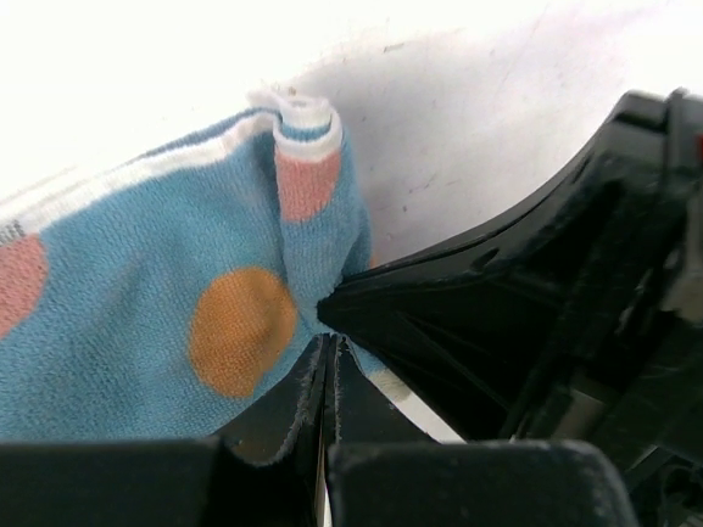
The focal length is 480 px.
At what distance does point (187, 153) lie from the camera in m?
0.153

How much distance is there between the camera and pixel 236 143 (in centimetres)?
15.9

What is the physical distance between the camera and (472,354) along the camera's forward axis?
0.463 feet

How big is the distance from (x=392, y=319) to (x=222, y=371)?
62 mm

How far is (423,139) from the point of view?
20.1 centimetres

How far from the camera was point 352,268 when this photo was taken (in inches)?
6.93

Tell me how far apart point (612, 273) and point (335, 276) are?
93 millimetres

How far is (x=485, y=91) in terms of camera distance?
0.692 feet

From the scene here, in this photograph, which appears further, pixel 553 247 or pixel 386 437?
pixel 553 247

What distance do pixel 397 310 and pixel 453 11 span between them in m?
0.132

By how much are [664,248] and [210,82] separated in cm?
14.3

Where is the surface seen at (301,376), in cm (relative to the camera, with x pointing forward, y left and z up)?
(10.7, 1.1, -2.5)

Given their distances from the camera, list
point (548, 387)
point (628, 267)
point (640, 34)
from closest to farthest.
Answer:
point (628, 267), point (548, 387), point (640, 34)

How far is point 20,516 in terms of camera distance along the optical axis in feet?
0.100

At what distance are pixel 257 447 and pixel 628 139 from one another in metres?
0.091

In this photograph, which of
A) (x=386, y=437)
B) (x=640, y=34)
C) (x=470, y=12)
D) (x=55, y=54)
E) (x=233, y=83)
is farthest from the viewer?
(x=640, y=34)

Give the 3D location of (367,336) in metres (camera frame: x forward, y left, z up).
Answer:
(0.167, -0.006, -0.026)

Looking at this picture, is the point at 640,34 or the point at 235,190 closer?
the point at 235,190

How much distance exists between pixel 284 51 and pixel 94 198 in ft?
0.270

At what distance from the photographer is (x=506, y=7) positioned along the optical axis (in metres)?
0.207

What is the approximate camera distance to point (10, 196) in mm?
138

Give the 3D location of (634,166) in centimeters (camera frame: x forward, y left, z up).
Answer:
(8.9, -5.4, 1.9)

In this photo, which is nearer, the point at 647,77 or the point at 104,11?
the point at 104,11
